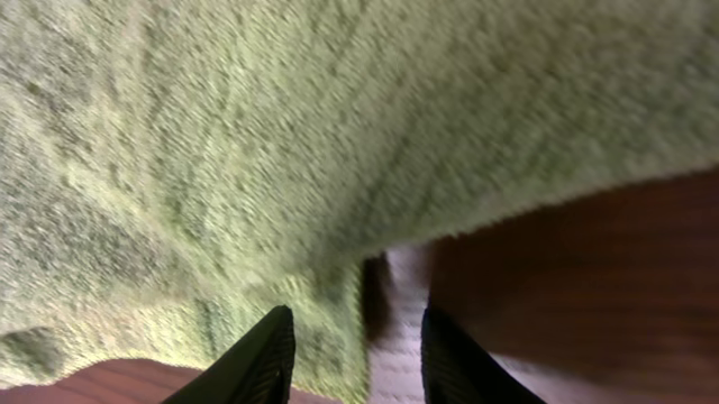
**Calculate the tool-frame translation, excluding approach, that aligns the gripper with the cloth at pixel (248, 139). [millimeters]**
28 mm to the left, then 46 mm up

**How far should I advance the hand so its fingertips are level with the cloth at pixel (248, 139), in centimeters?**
approx. 2.0 cm

